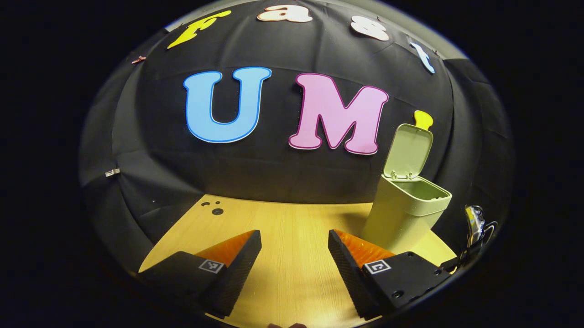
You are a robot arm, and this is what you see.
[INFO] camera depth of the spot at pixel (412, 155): 0.363 m
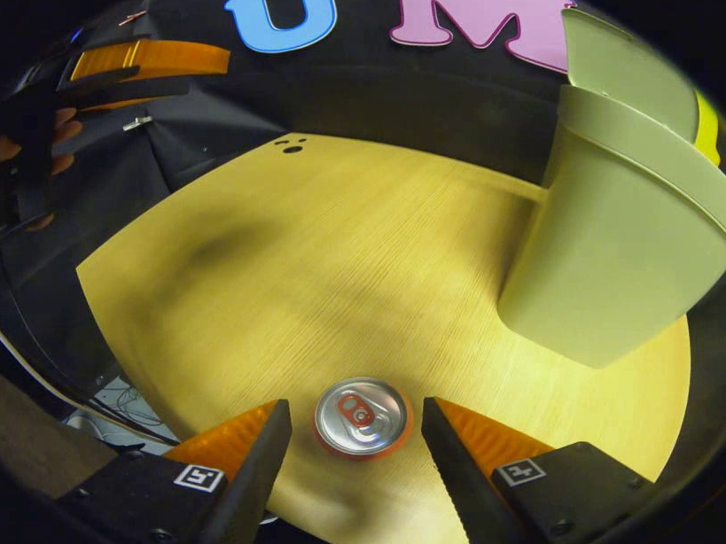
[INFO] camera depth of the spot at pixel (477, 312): 0.294 m
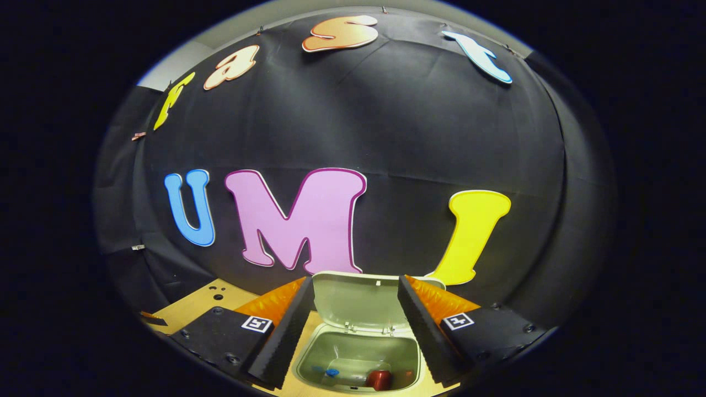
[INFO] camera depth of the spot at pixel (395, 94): 0.260 m
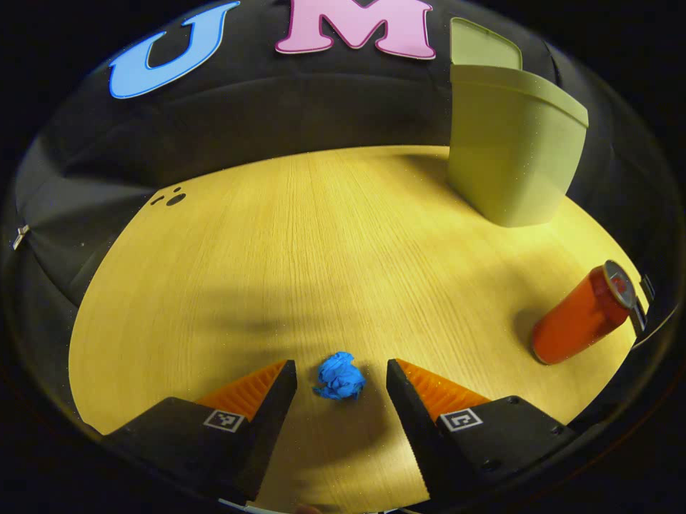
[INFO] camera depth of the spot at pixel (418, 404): 0.084 m
